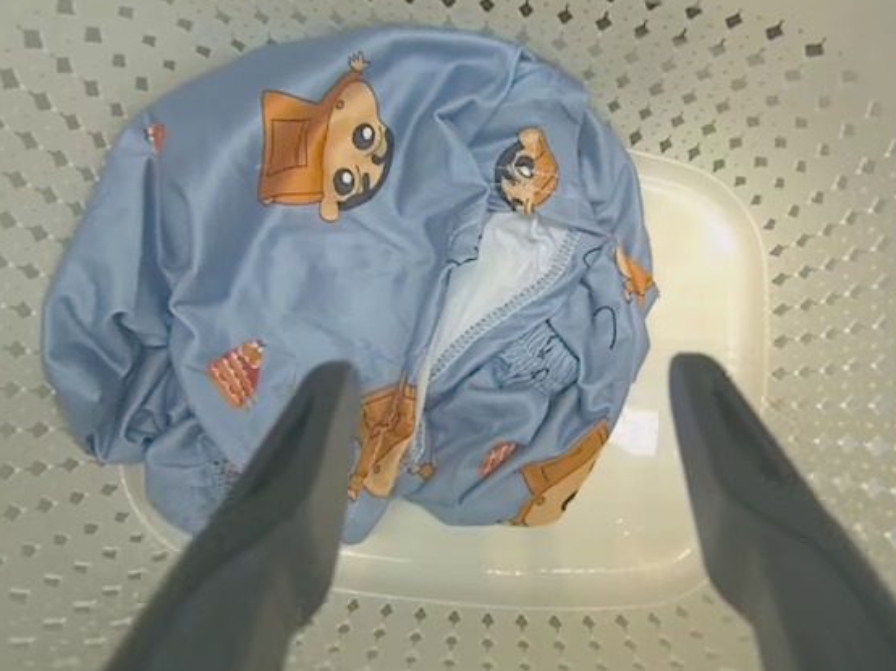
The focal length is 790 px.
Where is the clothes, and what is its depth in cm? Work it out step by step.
Location: (324, 256)
Edges: (41, 317), (652, 256)
Apparent span = sqrt((652 - 41)^2 + (317 - 256)^2) = 614 px
Actual span: about 20.6 cm
Depth = focal length * actual span / apparent span = 790 * 20.6 / 614 = 26.5 cm
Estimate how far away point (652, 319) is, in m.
0.31
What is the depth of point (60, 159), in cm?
23.4
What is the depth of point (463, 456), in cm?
25.8
